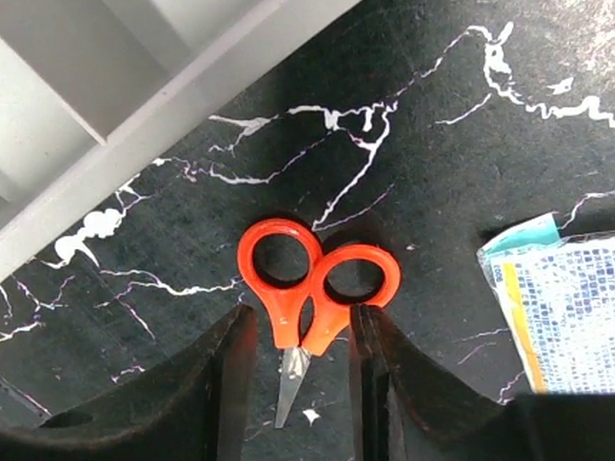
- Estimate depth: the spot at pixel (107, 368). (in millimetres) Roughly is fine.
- It's 200 millimeters away.
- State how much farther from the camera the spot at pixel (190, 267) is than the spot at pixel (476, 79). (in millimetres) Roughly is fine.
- by 45 millimeters
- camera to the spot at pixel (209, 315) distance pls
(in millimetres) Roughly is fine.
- I'd say 177 millimeters.
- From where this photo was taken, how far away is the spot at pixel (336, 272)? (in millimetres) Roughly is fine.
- 159 millimeters.
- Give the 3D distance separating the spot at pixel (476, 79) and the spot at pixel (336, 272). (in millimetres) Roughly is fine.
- Straight line: 65 millimeters.
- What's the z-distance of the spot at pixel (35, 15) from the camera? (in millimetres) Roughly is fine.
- The spot at pixel (35, 15) sits about 106 millimeters away.
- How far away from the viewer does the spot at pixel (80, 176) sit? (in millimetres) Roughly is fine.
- 110 millimeters.
